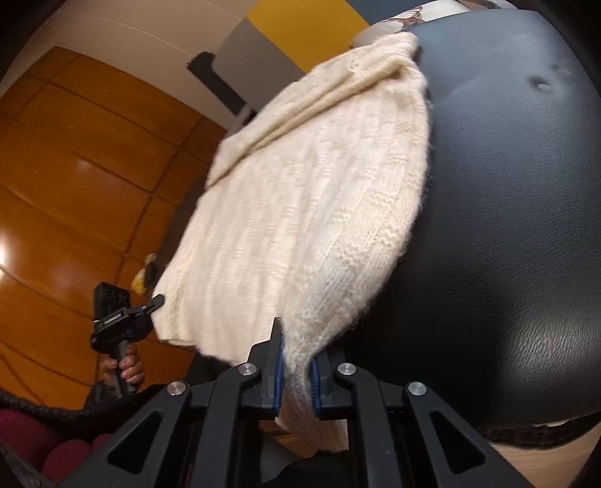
Quick check: how far is the surface at (256, 215) from the surface at (434, 279)?
170mm.
How much distance separates the camera from the surface at (406, 354)?
101mm.
Say whether the surface at (270, 226) is located less than 100mm from the camera that shot this. True or false?
False.
